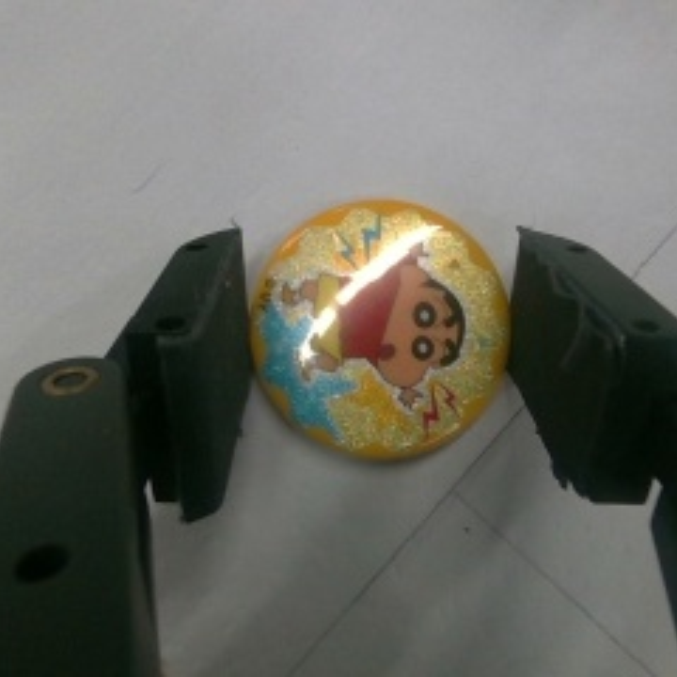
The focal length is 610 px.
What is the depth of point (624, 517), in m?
0.103
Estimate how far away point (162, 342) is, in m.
0.071
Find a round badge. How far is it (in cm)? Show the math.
Position in the image: (382, 303)
Edge pixels: (379, 201), (379, 458)
Span in pixels = 458 − 201 = 257 px
Real span ≈ 4.3 cm
Depth = focal length × real span ÷ span in pixels = 610 × 4.3 ÷ 257 = 10.2 cm
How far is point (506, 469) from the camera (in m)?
0.104
